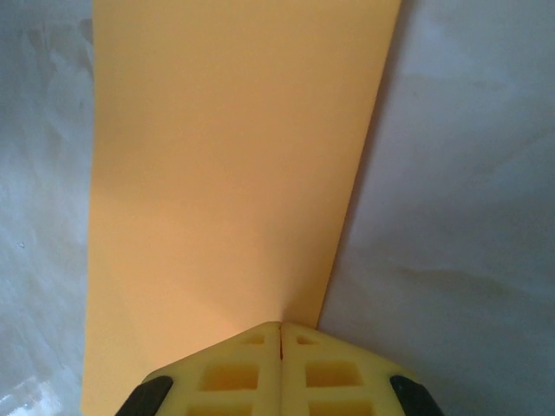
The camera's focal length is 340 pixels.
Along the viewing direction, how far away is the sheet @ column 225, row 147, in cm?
9.1
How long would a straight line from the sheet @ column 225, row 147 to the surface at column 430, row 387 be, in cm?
7.6
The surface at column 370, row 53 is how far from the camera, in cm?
6.8
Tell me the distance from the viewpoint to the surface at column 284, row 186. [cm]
8.4
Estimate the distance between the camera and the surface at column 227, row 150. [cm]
9.1
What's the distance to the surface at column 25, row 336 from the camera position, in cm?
19.7
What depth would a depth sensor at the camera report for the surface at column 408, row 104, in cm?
6.6
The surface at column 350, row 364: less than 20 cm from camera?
Yes
